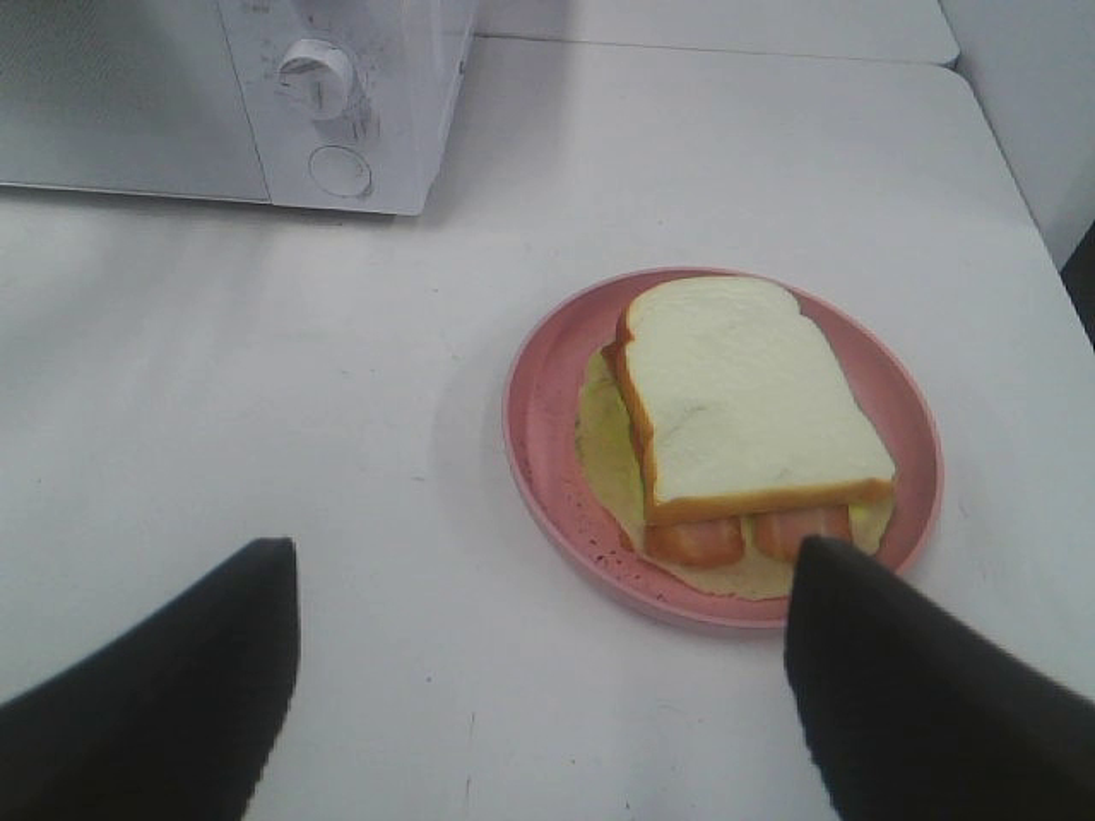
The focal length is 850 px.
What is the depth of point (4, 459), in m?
0.422
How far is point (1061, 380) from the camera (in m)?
0.477
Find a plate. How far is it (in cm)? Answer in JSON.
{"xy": [550, 366], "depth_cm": 44.9}
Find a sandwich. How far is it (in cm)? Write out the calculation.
Position in the image: (721, 411)
Edges: (605, 505), (843, 375)
Size in pixels = sqrt((843 - 605)^2 + (505 - 375)^2) = 271 px
True size ≈ 12.6 cm
Distance = focal length * true size / size in pixels = 850 * 12.6 / 271 = 39.5 cm
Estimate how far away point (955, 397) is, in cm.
46.6
